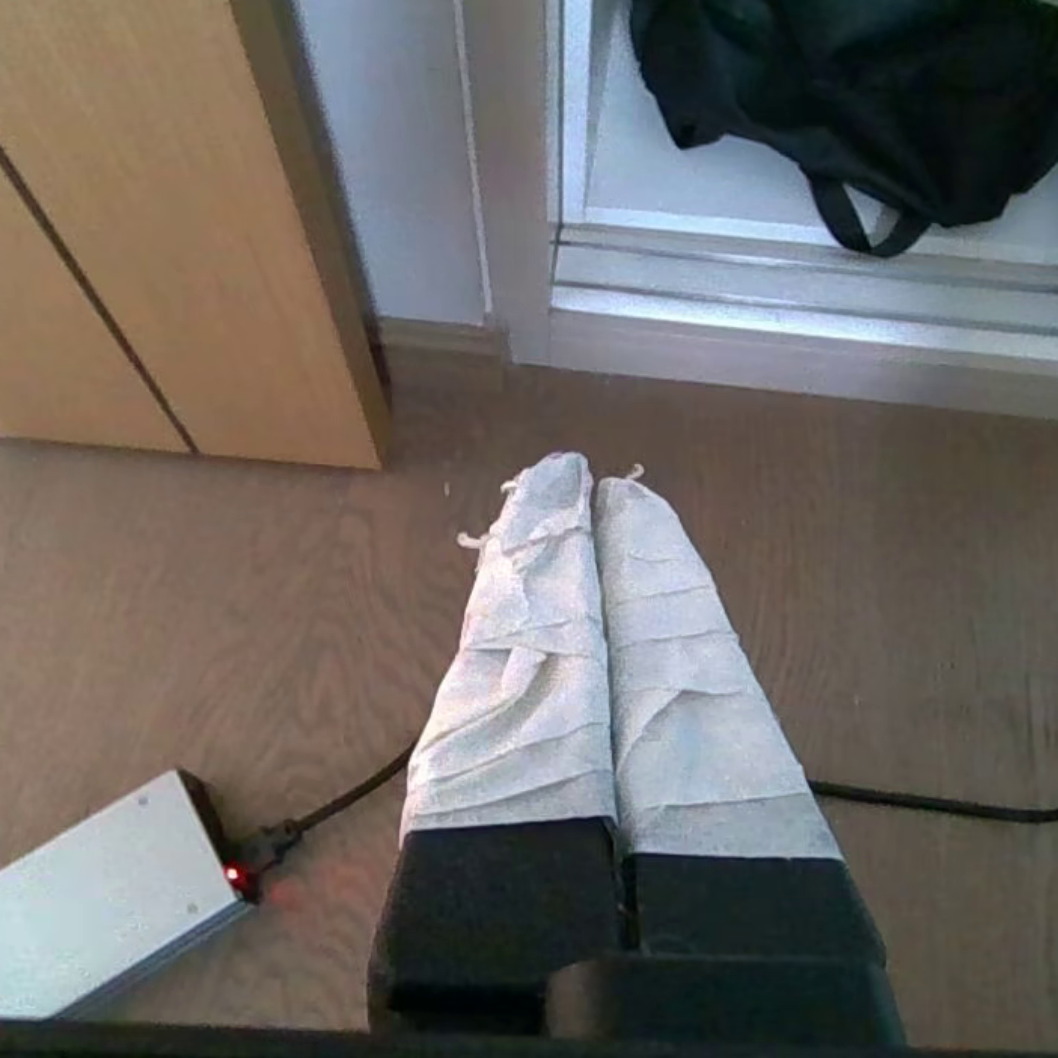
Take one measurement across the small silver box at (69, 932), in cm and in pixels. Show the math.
Physical span: about 10.7 cm
Edge pixels: (25, 856), (106, 994)
Apparent span = sqrt((106 - 25)^2 + (994 - 856)^2) = 160 px
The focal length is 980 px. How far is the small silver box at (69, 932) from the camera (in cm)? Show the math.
Distance = focal length * physical span / apparent span = 980 * 10.7 / 160 = 65.5 cm
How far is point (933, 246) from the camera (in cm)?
79.5
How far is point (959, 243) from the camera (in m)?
0.794
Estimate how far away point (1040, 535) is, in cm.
76.5
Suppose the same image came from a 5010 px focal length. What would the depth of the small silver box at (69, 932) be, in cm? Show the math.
Distance = focal length * physical span / apparent span = 5010 * 10.7 / 160 = 335.0 cm
